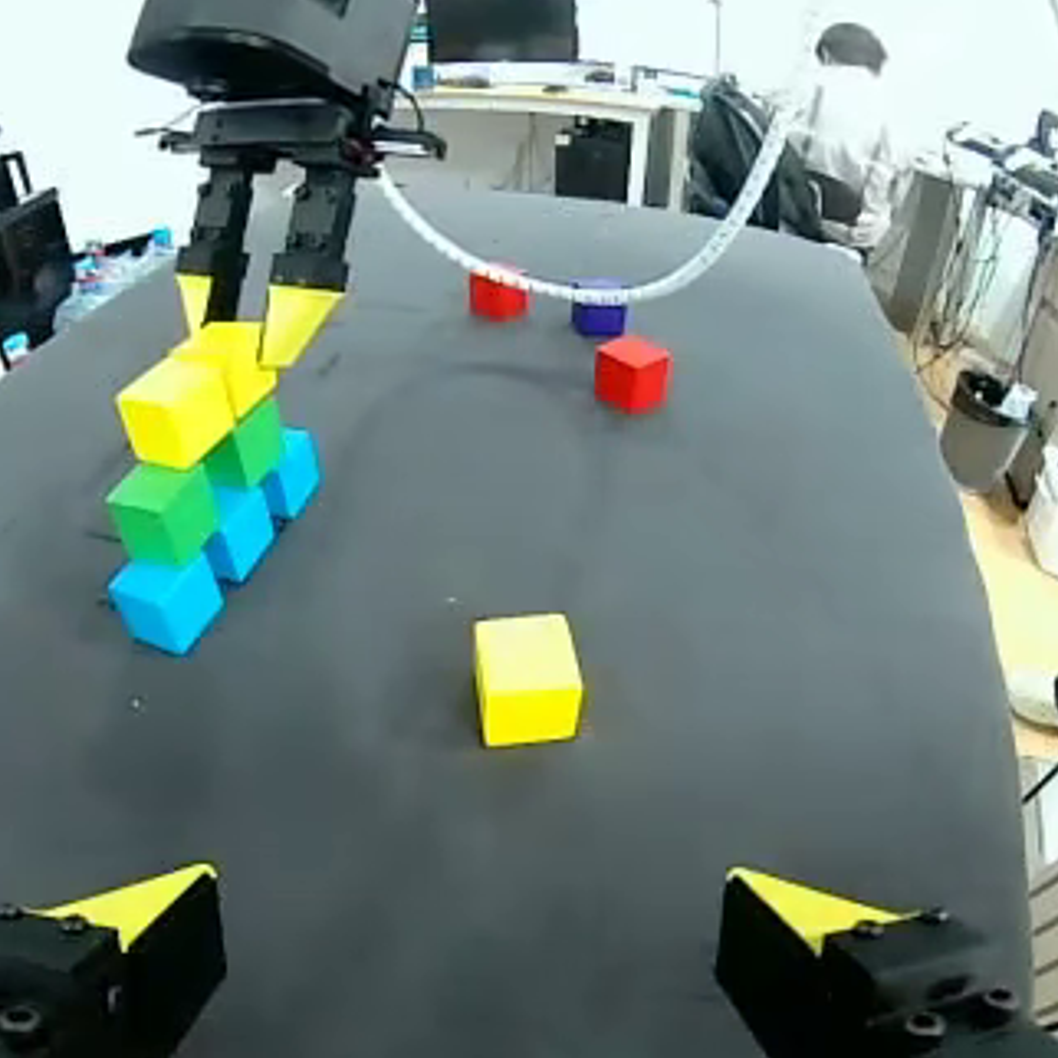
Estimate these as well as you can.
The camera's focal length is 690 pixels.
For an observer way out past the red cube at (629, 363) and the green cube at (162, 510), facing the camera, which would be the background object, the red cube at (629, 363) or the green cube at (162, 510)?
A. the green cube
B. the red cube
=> A
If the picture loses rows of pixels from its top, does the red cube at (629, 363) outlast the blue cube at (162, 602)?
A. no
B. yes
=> A
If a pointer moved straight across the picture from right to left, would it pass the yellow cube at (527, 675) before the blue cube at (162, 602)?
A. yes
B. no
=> A
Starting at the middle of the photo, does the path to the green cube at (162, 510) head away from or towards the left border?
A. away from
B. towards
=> B
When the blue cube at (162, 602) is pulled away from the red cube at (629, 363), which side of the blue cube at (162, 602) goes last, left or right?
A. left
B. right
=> B
